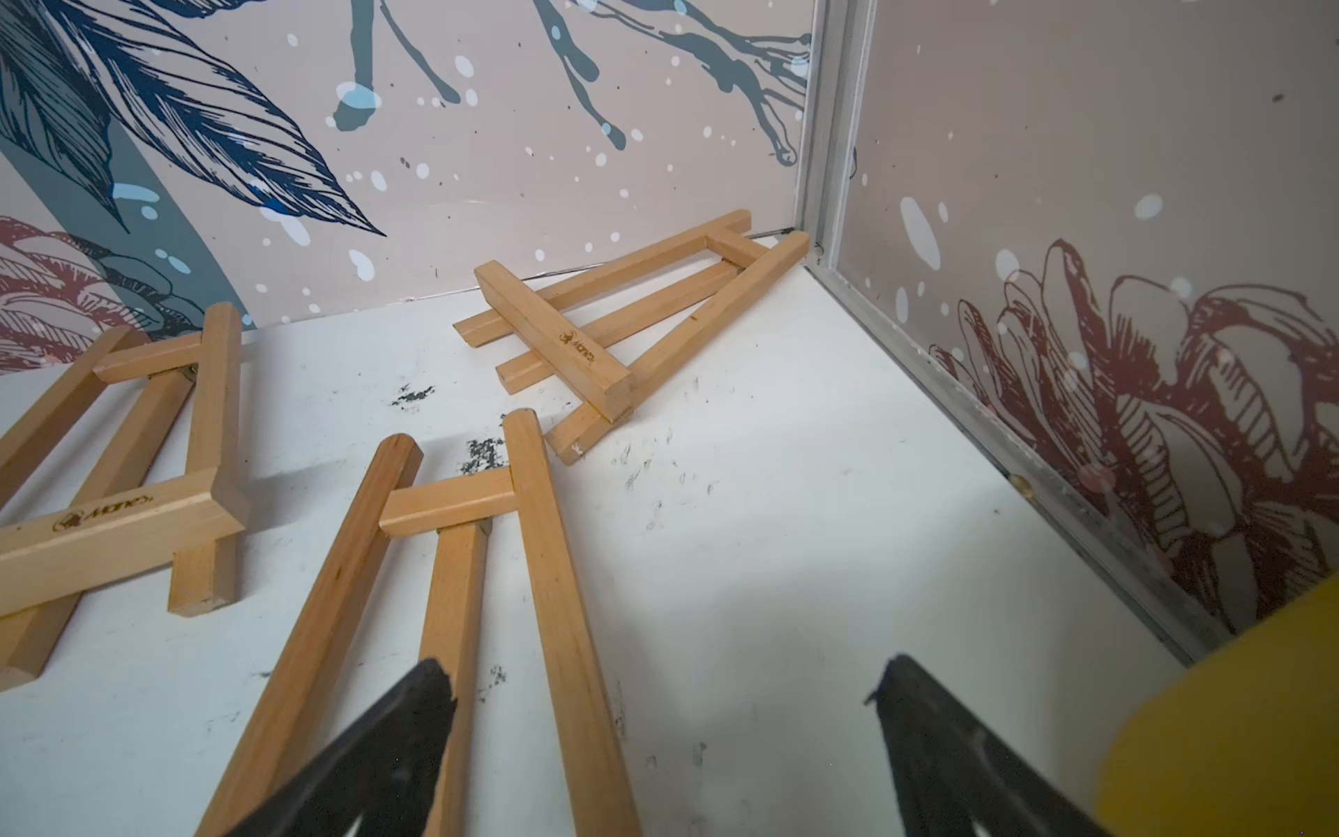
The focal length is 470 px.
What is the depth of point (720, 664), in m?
0.196
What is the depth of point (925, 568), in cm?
21.9
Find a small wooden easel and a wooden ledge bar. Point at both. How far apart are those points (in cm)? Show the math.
Small wooden easel: at (127, 527), depth ≈ 21.2 cm
Wooden ledge bar: at (471, 498), depth ≈ 22.8 cm
Gap across the image ≈ 14.9 cm
Depth gap = 22.8 - 21.2 = 1.6 cm
Straight-line distance = √(gap across the image² + depth gap²) = √(14.9² + 1.6²) = 15.0 cm
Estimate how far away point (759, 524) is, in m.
0.242
